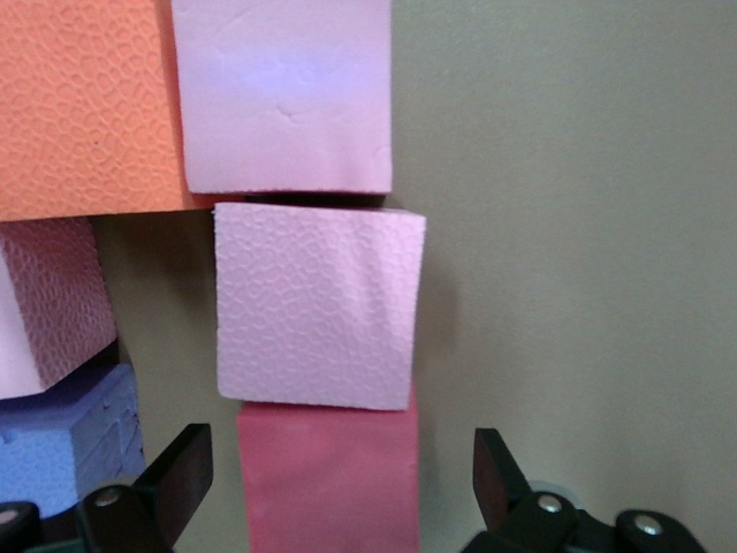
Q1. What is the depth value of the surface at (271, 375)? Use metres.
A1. Roughly 0.136 m

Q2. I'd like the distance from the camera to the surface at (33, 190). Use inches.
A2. Roughly 5.0 in

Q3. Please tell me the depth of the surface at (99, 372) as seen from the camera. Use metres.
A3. Roughly 0.190 m

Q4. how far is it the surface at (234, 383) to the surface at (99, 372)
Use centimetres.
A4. Roughly 9.3 cm

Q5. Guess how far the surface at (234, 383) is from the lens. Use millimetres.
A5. Roughly 136 mm

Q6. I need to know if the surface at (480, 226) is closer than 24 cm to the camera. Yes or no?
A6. Yes

